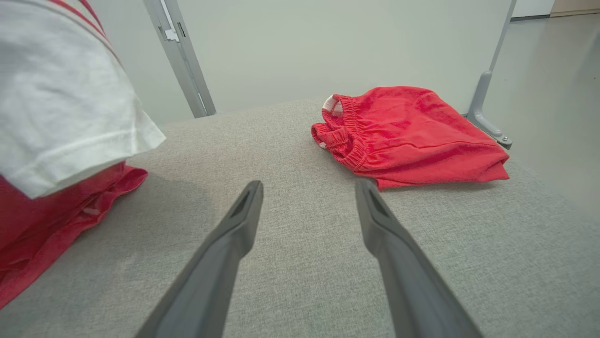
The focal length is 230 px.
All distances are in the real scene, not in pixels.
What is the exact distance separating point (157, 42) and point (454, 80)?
3.116 feet

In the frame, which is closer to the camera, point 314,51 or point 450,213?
point 450,213

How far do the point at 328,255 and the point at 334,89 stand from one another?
0.63 metres

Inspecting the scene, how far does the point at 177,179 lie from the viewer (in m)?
0.28

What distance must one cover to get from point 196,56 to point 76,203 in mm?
517

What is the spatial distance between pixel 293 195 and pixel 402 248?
174 millimetres

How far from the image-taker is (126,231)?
0.750 feet

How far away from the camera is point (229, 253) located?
7.6cm

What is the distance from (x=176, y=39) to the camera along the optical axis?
0.58m

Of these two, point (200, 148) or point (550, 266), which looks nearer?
point (550, 266)

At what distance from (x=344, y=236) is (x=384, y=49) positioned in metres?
0.67

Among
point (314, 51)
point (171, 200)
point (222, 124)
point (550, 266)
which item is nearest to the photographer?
point (550, 266)

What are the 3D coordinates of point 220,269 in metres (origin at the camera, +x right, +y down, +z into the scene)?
(-0.023, 0.031, 0.069)

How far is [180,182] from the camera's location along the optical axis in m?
0.27

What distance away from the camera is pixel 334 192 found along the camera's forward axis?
0.794ft

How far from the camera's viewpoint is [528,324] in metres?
0.15

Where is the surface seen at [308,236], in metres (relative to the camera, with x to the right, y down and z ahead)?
(0.010, 0.062, 0.208)

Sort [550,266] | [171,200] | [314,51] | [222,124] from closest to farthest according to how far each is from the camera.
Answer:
[550,266]
[171,200]
[222,124]
[314,51]

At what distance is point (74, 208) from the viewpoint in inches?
9.01

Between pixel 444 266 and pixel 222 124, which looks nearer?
pixel 444 266

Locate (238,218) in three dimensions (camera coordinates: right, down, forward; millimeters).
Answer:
(-22, 19, 86)

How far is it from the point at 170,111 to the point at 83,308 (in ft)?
2.06

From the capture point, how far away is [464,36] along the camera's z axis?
2.311 ft
